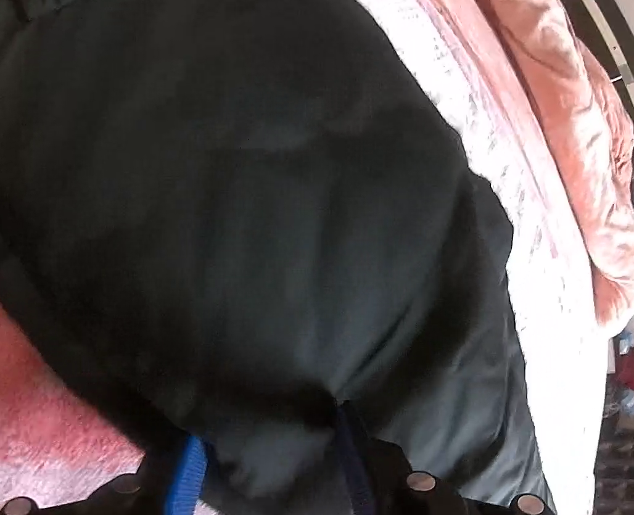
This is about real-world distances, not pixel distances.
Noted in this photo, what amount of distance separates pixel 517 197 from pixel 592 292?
73.3cm

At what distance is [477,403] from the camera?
15.3 cm

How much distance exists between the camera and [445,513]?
5.9cm

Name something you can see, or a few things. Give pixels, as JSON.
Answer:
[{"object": "crumpled pink duvet", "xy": [552, 48]}]

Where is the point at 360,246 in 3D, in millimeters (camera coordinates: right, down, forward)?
(15, -4, 130)

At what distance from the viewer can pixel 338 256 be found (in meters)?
0.126

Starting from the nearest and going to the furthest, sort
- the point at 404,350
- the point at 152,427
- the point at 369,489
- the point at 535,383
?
the point at 369,489, the point at 152,427, the point at 404,350, the point at 535,383

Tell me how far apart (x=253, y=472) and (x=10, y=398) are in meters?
0.078

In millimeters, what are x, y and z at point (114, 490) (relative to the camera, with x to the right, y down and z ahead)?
(-42, 48, 60)

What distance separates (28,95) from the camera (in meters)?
0.084

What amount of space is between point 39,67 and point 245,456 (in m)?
0.142

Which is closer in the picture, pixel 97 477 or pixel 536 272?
pixel 97 477

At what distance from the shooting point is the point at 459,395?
0.479ft

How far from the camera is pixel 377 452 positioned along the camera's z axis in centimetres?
8.6

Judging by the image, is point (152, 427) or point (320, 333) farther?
point (320, 333)

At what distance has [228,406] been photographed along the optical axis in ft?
0.342

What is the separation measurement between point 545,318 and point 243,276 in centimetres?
42.8

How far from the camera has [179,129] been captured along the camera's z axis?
0.106 m
